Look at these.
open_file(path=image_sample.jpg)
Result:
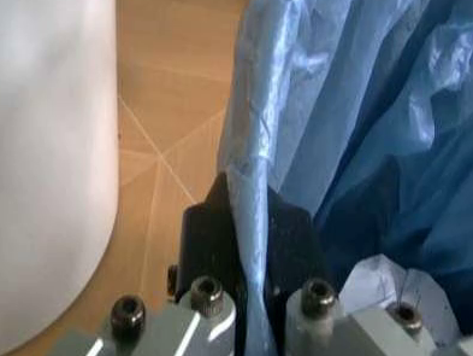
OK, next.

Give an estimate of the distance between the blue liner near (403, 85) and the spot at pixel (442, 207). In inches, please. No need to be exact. 3
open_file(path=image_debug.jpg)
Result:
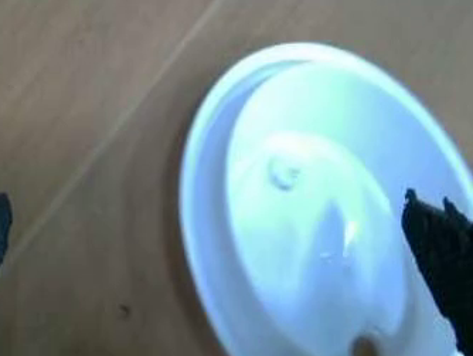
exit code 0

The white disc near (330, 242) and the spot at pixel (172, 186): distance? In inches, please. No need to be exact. 2
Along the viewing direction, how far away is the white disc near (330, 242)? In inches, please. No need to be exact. 6
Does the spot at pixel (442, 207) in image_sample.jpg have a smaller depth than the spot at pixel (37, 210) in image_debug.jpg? No.
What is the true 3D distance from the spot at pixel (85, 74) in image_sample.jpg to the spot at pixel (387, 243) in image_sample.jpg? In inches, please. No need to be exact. 9
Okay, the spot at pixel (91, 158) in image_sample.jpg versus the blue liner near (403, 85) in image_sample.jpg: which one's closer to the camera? blue liner near (403, 85) in image_sample.jpg
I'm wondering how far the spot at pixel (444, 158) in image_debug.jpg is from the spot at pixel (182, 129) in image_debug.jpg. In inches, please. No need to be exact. 4
